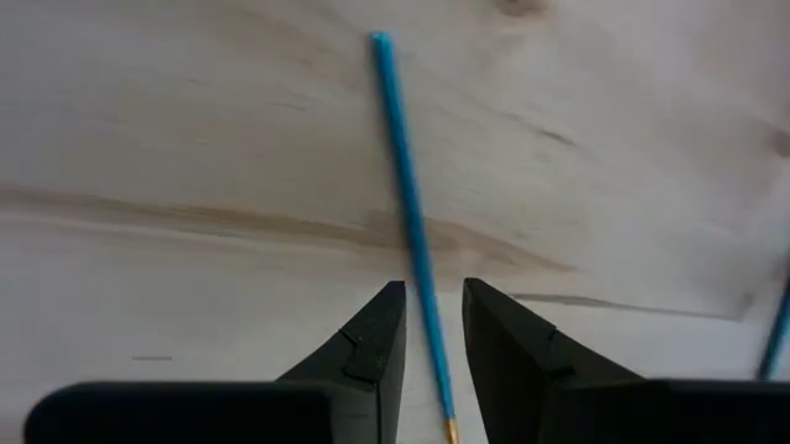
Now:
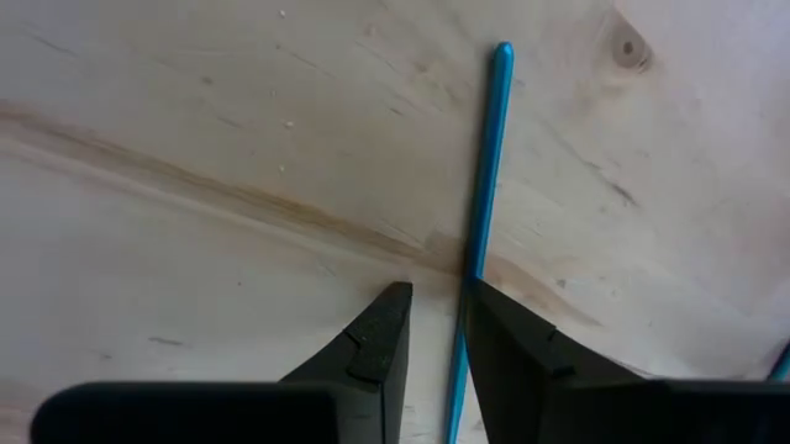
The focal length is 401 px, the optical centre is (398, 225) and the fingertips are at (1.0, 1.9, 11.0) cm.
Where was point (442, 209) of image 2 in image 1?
[371, 189]
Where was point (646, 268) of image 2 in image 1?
[606, 205]
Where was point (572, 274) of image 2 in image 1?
[526, 225]
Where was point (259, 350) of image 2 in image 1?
[240, 346]
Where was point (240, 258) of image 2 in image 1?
[193, 268]
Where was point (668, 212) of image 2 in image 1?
[609, 146]
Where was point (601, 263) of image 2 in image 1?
[556, 208]
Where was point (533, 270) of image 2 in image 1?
[486, 228]
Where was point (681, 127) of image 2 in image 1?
[595, 61]
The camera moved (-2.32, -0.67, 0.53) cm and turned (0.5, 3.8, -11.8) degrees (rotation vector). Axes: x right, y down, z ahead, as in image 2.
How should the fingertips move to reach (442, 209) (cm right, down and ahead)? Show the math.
Match in image 1: (371, 189)
Lens distortion: small
Corrected for the turn = (371, 189) rotated by (-0.5, -3.8, 11.8) degrees = (352, 185)
Parallax in x = 352 − 442 = -90 px
Pixels from centre = 352 − 398 = -46 px
Depth = (focal length × move right − pixels from centre × move ahead) ÷ parallax = (401 × (-2.32) − (-46) × 0.53) ÷ (-90) = (-930.32 − (-24.38)) ÷ (-90) = -905.94 ÷ (-90) = 10.1 cm
Right of the camera = (x − centre x) × depth ÷ focal length = (442 − 398) × 10.1 ÷ 401 = 1.1 cm
Down from the camera = (y − centre y) × depth ÷ focal length = (209 − 225) × 10.1 ÷ 401 = -0.4 cm
Offset = (right, down, depth) − fingertips = (1.1, -0.4, 10.1) − (1.0, 1.9, 11.0) = (0.1, -2.3, -0.9) cm
Between the fingers? no
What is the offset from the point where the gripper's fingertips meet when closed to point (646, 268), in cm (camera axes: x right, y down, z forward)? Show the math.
Match in image 1: (606, 205)
Lens distortion: small
Corrected for the turn = (606, 205) rotated by (-0.5, -3.8, 11.8) degrees = (573, 248)
Parallax in x = 573 − 646 = -73 px
Pixels from centre = 573 − 398 = 175 px
Depth = (focal length × move right − pixels from centre × move ahead) ÷ parallax = (401 × (-2.32) − 175 × 0.53) ÷ (-73) = (-930.32 − 92.75) ÷ (-73) = -1023.07 ÷ (-73) = 14.0 cm
Right of the camera = (x − centre x) × depth ÷ focal length = (646 − 398) × 14.0 ÷ 401 = 8.7 cm
Down from the camera = (y − centre y) × depth ÷ focal length = (268 − 225) × 14.0 ÷ 401 = 1.5 cm
Offset = (right, down, depth) − fingertips = (8.7, 1.5, 14.0) − (1.0, 1.9, 11.0) = (7.7, -0.4, 3.0) cm
Between the fingers? no
